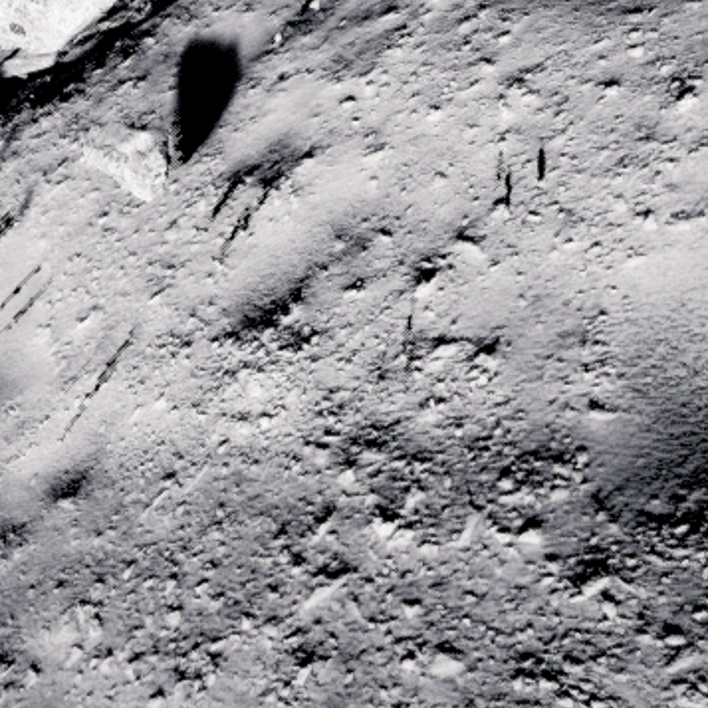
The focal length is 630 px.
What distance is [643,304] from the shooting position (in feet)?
7.27

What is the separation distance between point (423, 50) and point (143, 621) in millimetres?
3171

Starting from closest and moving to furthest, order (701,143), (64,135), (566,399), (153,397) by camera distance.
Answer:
(566,399) → (701,143) → (153,397) → (64,135)

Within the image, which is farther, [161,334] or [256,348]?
[161,334]

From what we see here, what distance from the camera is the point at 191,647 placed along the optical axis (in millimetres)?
2454

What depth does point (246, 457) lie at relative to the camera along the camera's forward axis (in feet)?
9.51

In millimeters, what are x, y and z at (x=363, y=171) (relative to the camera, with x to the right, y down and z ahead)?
(65, -962, 3348)

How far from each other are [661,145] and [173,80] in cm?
379

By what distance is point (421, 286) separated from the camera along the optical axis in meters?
2.80

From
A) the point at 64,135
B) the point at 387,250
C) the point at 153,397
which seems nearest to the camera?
the point at 387,250

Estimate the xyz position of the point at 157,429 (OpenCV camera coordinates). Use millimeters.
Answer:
(-964, 376, 3291)

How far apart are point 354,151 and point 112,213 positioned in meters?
1.95

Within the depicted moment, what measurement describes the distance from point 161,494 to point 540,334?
188 centimetres

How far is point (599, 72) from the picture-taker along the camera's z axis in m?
2.80

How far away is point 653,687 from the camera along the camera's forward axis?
5.29 feet

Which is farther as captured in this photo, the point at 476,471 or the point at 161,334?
the point at 161,334

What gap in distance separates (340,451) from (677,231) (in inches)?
62.1

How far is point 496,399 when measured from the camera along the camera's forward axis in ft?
7.76

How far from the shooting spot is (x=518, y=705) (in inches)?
69.2

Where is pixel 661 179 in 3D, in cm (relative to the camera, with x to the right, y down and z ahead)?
(122, -69, 240)

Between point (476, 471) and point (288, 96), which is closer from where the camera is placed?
point (476, 471)

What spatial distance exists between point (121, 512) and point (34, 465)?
0.88 m

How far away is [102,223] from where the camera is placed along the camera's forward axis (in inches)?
178
